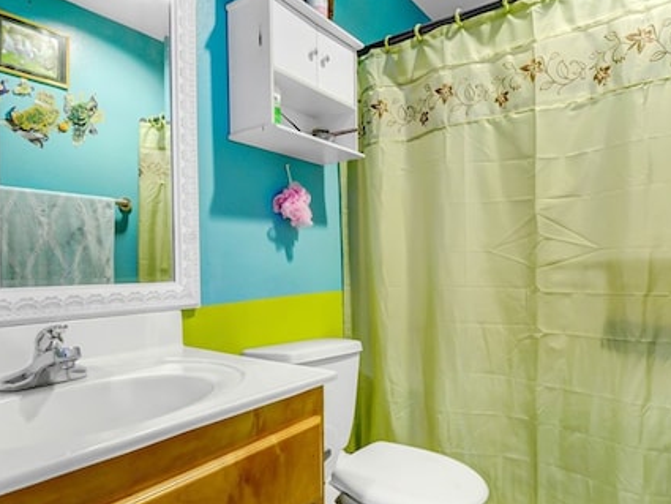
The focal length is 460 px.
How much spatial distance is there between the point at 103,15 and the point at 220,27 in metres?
0.34

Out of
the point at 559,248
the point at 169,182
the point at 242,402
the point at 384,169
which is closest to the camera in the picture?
the point at 242,402

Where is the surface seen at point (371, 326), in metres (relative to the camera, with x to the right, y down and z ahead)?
(0.14, 0.29, 1.81)

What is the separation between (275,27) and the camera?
131cm

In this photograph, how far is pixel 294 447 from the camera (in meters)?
0.86

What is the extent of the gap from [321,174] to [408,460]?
104cm

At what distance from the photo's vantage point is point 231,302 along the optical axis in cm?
136

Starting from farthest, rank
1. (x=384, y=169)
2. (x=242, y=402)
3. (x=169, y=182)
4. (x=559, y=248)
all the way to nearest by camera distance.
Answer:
1. (x=384, y=169)
2. (x=559, y=248)
3. (x=169, y=182)
4. (x=242, y=402)

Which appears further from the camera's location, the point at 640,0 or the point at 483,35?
the point at 483,35

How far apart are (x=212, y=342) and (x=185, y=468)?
2.05 feet

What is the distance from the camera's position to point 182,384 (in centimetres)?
96

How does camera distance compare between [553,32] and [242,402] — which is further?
[553,32]

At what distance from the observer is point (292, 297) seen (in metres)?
1.59

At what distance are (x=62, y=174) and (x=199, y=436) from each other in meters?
0.69

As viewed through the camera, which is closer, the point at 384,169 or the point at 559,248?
the point at 559,248

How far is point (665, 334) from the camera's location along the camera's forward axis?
1320 mm

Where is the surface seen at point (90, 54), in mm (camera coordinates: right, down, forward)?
(-572, -460, 1087)

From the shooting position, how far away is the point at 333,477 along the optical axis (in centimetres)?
132

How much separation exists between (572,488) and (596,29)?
4.73 feet

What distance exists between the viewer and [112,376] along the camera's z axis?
0.94 metres

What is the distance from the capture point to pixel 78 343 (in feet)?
3.33

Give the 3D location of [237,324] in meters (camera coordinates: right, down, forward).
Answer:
(-0.29, 0.22, 1.37)

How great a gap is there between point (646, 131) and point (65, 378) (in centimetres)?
161
